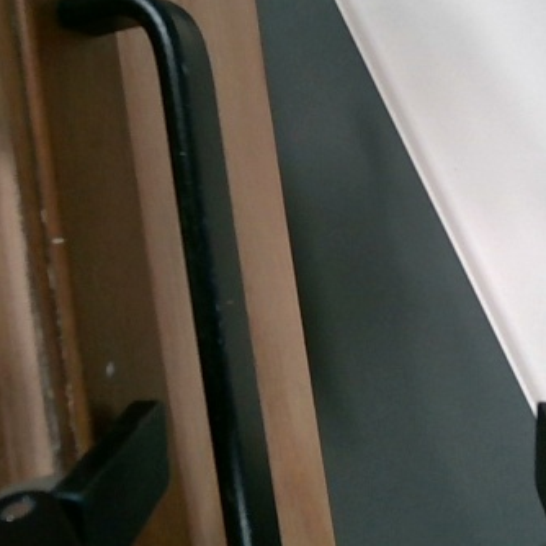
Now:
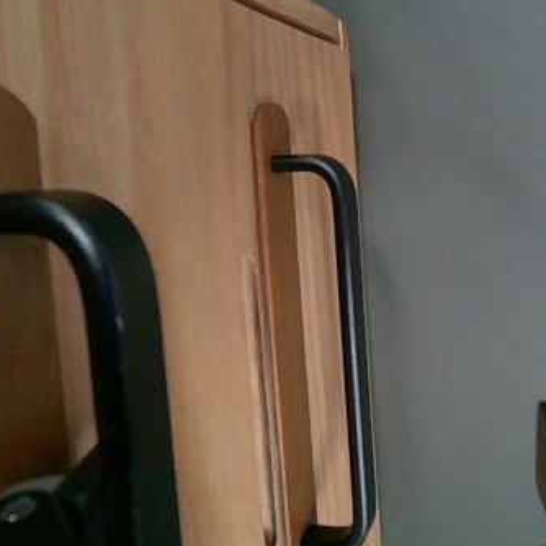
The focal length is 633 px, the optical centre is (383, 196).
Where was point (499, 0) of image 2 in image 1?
hidden
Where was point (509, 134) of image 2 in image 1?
hidden
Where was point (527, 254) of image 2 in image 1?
hidden
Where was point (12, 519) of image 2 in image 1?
on the gripper
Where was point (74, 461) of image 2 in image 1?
on the gripper
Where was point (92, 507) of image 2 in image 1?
on the gripper
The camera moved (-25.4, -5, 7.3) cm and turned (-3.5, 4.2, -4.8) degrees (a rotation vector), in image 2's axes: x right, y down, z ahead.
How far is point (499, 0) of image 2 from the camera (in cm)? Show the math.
Same point in image 1: hidden, so can't triangulate
Depth by eye ≈ 35.7 cm
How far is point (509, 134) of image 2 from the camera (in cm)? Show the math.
Same point in image 1: hidden, so can't triangulate
Depth by eye ≈ 36.2 cm
